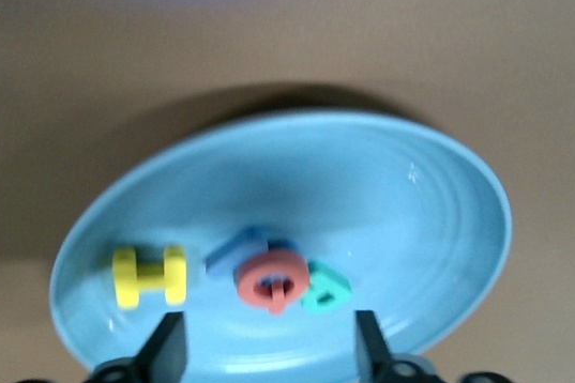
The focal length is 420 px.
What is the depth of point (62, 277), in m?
0.154
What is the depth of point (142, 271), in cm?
17.6
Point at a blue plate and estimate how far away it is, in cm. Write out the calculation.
Position in the image: (379, 197)
Opposite edges: (51, 307), (509, 209)
Apparent size = √((509 - 51)² + (307 - 209)²) = 468 px
Physical size ≈ 18.6 cm
Depth = focal length · physical size / apparent size = 420 · 18.6 / 468 = 16.7 cm
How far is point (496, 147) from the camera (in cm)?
18.2
